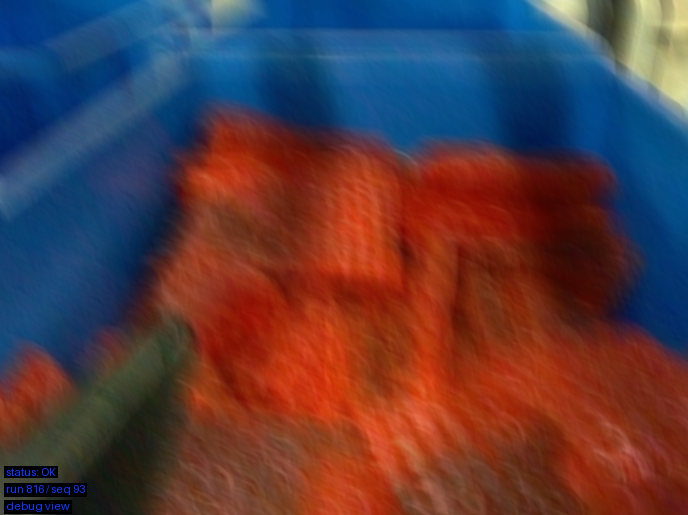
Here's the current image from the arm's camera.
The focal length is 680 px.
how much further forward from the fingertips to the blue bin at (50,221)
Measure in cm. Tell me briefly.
About 17.8 cm along the axis.
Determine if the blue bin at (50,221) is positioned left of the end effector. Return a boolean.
True
